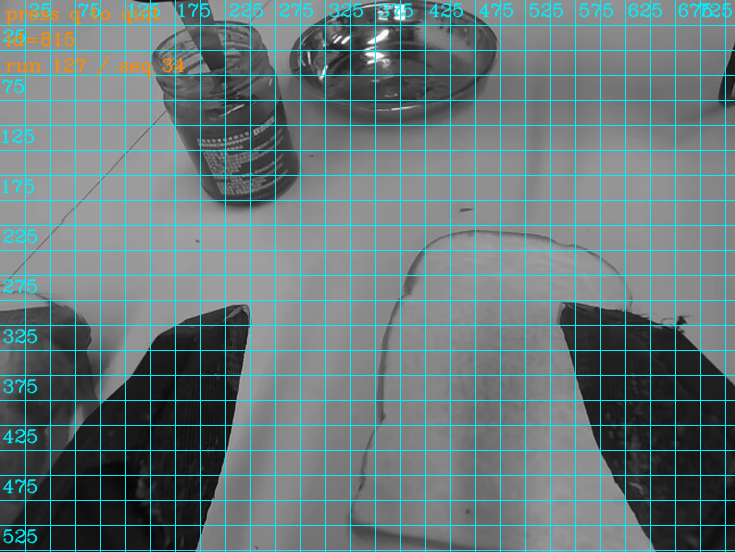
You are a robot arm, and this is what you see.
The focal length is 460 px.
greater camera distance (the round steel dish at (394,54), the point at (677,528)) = the round steel dish at (394,54)
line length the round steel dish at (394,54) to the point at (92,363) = 284 mm
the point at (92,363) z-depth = 202 mm
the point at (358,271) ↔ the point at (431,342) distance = 57 mm
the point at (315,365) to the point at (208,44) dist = 147 mm
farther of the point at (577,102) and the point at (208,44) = the point at (577,102)
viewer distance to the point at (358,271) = 221 mm
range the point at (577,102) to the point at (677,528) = 281 mm
